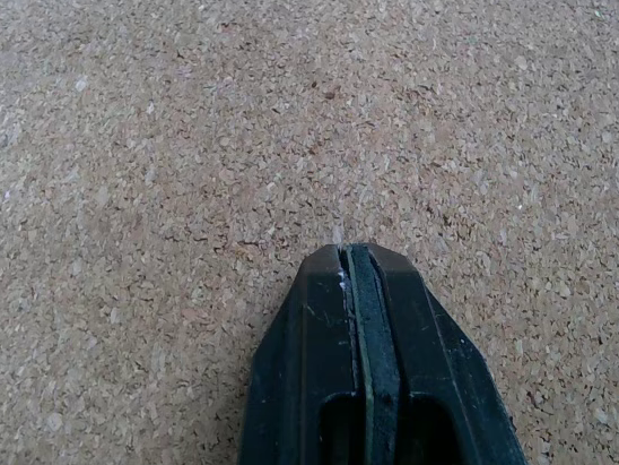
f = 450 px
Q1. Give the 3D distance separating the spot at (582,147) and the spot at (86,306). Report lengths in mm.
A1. 128

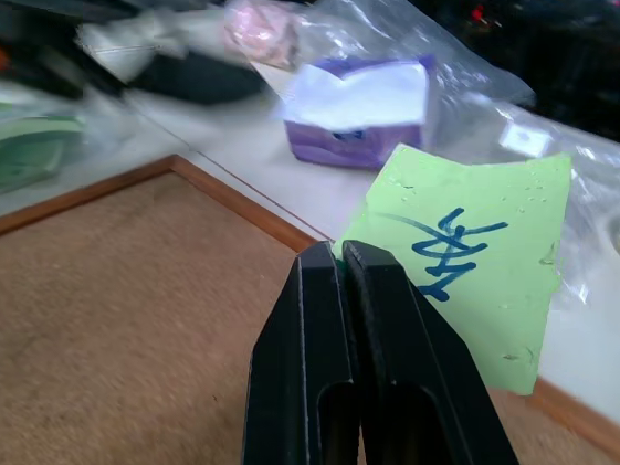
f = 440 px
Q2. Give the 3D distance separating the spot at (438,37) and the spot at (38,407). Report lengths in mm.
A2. 516

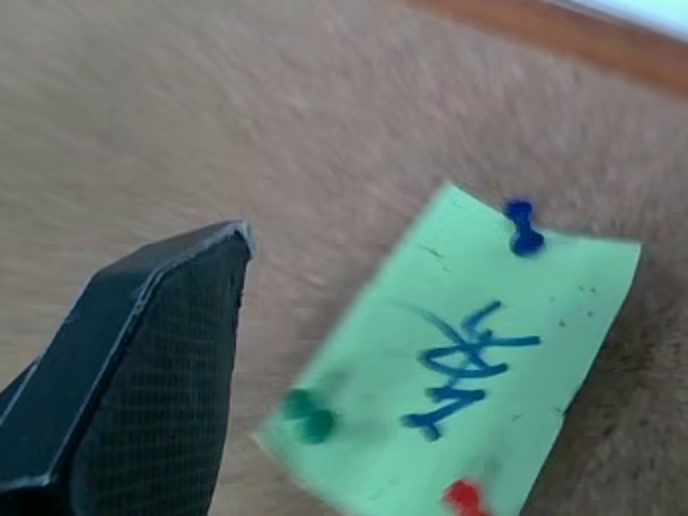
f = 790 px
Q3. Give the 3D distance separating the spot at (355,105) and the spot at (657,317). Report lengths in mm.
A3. 94

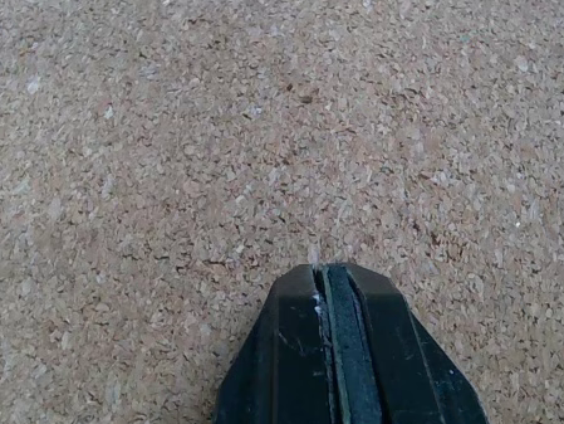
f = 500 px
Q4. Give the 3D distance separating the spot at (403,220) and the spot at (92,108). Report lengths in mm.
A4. 82

